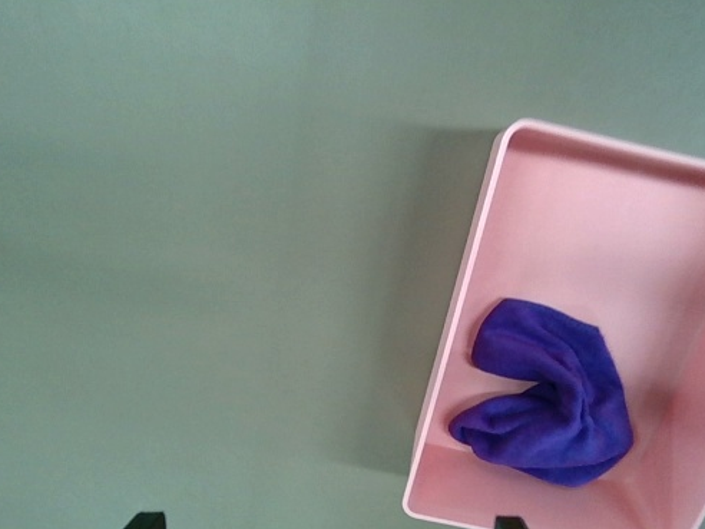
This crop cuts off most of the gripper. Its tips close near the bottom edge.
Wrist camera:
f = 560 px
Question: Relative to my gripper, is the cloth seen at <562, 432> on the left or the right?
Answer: Right

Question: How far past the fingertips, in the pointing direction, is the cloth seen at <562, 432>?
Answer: 29.6 cm

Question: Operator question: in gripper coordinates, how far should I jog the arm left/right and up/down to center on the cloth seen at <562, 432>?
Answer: Right by 17.3 cm, down by 6.5 cm

